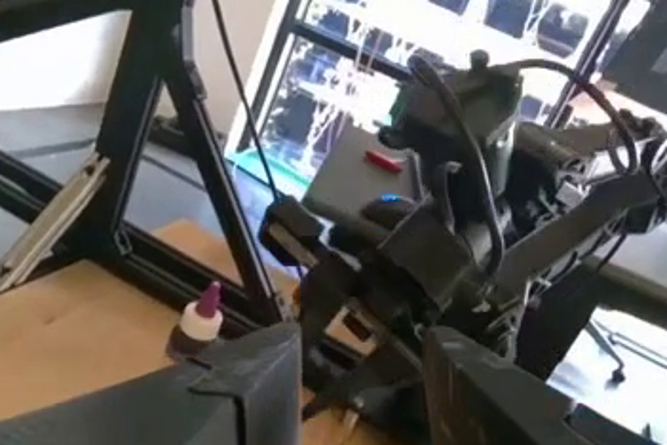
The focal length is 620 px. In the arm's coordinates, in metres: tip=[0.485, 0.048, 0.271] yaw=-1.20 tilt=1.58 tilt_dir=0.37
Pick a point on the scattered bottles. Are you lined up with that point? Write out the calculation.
Scattered bottles: pixel (196, 326)
Going straight down, the gripper lands: below the image
Offset right in the image ≈ -0.030 m
Offset up in the image ≈ 0.288 m
Image right, in the arm's axes = (cos(yaw), sin(yaw)) = (cos(-1.20), sin(-1.20)) = (0.362, -0.932)
Image up, in the arm's axes = (-sin(yaw), cos(yaw)) = (0.932, 0.362)
Move = offset right × image right + offset up × image up = -0.030 × (0.362, -0.932) + 0.288 × (0.932, 0.362) = (0.258, 0.132) m
Goal = tip + move = (0.485, 0.048) + (0.258, 0.132) = (0.743, 0.180) m
Length of the move = √(0.258² + 0.132²) = 0.290 m
Lined up (within 0.02 m)? 0.290 ≥ 0.02, so no
